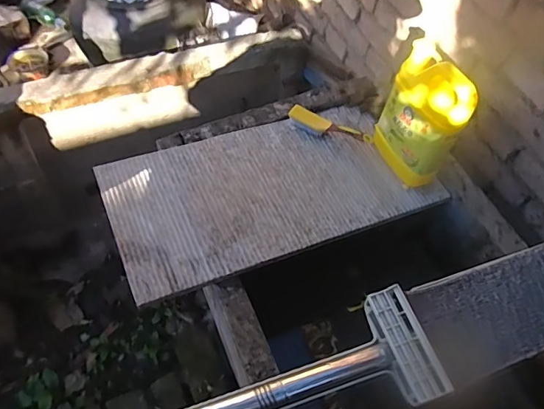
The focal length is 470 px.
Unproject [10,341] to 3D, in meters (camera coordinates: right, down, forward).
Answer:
(-0.749, 0.391, 1.337)

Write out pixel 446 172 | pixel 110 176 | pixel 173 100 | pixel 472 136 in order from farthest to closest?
pixel 173 100
pixel 472 136
pixel 446 172
pixel 110 176

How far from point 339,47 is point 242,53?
0.266m

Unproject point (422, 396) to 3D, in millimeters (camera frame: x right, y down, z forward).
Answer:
(150, 192, 474)

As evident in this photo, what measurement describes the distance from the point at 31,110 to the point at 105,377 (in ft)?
2.442

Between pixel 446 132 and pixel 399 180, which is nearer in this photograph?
pixel 446 132

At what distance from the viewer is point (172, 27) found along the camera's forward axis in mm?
1462

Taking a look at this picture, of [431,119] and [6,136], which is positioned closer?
[431,119]

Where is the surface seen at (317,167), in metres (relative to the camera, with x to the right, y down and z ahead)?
(0.084, -0.069, 0.884)

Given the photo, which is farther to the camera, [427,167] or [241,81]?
[241,81]

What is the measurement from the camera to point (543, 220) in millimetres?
856

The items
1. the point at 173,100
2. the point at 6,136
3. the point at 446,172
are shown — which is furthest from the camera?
the point at 173,100

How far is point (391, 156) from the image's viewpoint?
2.975 feet

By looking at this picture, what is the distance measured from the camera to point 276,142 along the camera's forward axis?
2.937ft

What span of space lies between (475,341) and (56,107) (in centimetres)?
107.6

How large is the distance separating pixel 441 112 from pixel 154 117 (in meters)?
0.859

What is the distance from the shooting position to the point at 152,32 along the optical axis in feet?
4.772

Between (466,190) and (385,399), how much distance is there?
436 millimetres

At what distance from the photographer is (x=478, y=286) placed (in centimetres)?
54.7

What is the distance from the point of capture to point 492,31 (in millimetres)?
843

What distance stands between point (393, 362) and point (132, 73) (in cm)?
98.5

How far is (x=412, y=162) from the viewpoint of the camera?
0.839m

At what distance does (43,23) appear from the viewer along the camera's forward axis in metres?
1.843
